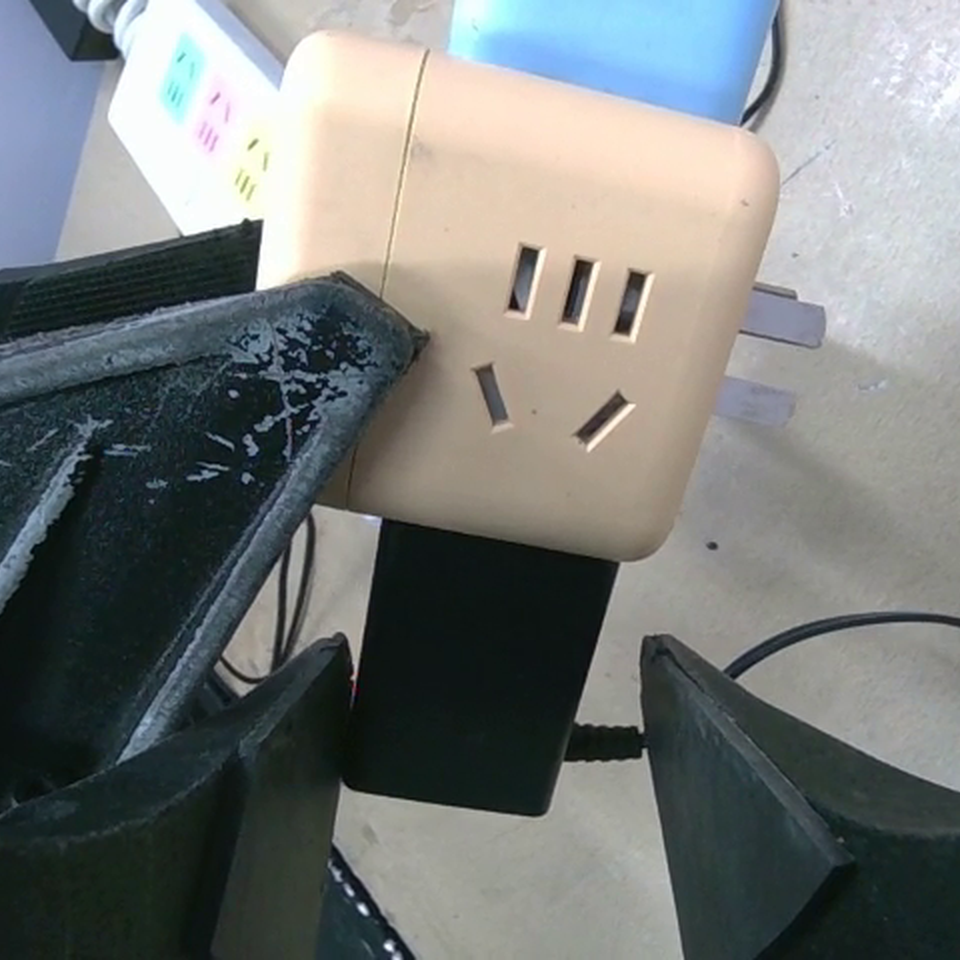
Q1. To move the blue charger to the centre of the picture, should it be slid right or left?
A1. Left.

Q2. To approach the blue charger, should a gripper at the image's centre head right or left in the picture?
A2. Right.

